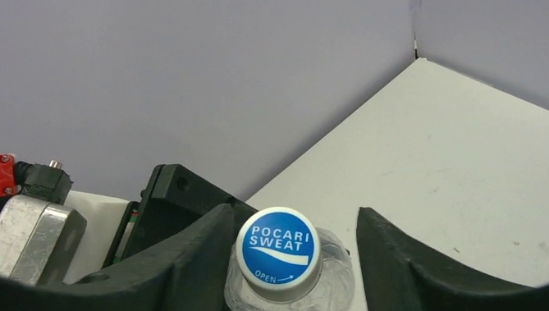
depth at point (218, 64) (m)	0.625
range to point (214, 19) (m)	0.583
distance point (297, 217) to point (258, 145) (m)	0.647
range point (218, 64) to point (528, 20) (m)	0.548
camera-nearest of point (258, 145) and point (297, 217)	point (297, 217)
